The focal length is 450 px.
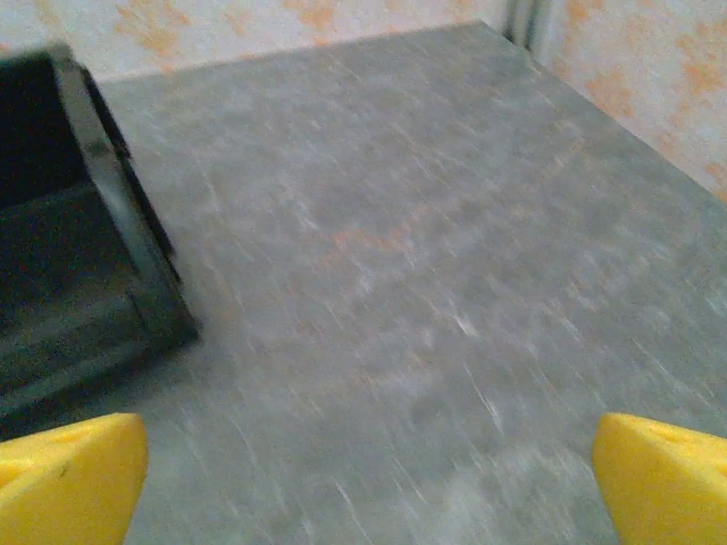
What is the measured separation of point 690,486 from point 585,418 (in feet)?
0.343

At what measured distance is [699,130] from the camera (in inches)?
12.17

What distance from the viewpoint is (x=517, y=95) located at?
0.334 metres

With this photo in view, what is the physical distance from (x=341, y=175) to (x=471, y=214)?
3.31 inches

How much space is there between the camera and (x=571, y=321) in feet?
0.635

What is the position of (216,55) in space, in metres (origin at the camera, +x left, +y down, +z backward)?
(0.138, -0.195, -0.401)

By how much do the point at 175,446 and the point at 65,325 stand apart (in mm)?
58

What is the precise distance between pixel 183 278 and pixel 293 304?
0.061m

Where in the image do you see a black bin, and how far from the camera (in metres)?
[68, 285], 0.219 metres

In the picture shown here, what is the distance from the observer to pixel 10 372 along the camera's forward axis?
14.5cm

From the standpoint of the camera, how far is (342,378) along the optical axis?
181 mm

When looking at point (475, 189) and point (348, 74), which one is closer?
point (475, 189)

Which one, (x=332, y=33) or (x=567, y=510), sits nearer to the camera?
(x=567, y=510)

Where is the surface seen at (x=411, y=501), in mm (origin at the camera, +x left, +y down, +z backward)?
(-15, 78, -148)

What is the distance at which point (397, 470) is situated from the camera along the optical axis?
15.5cm

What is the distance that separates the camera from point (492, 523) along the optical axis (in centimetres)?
14.3

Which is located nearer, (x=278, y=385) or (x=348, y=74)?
(x=278, y=385)

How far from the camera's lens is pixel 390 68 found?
0.375m
